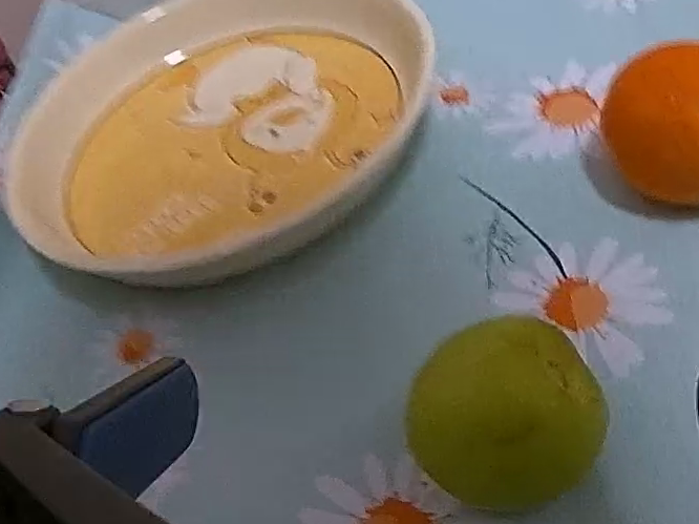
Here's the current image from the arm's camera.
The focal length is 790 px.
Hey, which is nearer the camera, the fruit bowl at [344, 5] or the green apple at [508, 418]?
green apple
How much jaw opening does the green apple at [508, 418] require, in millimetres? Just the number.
50
